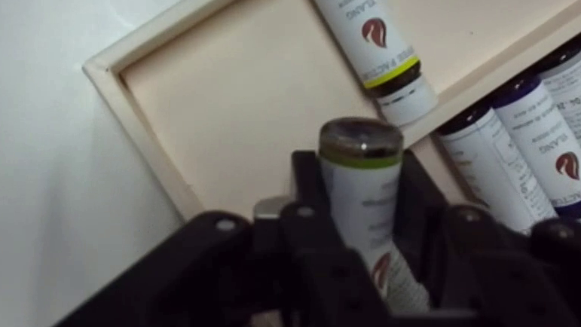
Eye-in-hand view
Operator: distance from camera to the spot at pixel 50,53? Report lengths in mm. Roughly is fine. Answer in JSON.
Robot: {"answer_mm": 218}
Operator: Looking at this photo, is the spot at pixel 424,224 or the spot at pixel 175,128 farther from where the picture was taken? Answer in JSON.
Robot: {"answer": "spot at pixel 175,128"}
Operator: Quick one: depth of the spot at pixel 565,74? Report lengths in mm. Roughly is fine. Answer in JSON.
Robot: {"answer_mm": 233}
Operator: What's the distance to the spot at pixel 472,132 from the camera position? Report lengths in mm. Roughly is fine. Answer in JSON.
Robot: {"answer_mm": 226}
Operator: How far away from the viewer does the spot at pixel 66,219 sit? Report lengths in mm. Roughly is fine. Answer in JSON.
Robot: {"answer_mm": 223}
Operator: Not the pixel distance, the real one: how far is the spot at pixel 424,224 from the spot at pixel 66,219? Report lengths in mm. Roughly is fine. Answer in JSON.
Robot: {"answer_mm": 150}
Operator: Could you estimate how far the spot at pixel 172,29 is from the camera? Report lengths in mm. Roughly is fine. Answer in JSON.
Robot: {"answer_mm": 209}
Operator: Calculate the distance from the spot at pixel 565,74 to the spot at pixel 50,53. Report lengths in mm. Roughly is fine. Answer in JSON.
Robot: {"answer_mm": 212}
